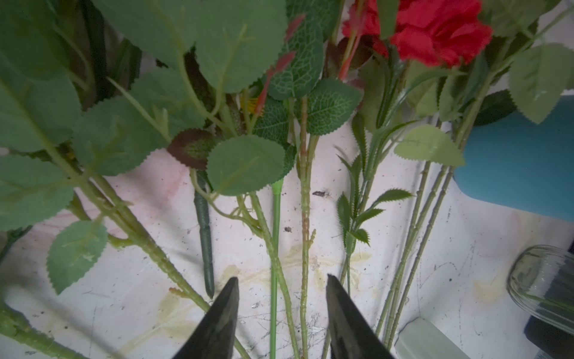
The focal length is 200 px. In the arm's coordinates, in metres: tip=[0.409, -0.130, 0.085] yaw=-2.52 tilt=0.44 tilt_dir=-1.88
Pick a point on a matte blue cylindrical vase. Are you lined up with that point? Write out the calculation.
Matte blue cylindrical vase: pixel (517, 172)
Where the gripper would land: (252, 225)
Gap right in the image ≈ 0.207 m
Gap up in the image ≈ 0.035 m
Image right, in the arm's axes = (cos(yaw), sin(yaw)) = (cos(-2.52), sin(-2.52)) = (-0.813, -0.582)
Image up, in the arm's axes = (-sin(yaw), cos(yaw)) = (0.582, -0.813)
Move = gap right * image right + gap up * image up = 0.207 * (-0.813, -0.582) + 0.035 * (0.582, -0.813) = (-0.148, -0.149) m
Target = tip + move = (0.409, -0.130) + (-0.148, -0.149) = (0.261, -0.279) m
Distance to move = sqrt((-0.148)^2 + (-0.149)^2) = 0.210 m
Lined up (within 0.02 m)? 0.210 >= 0.02, so no
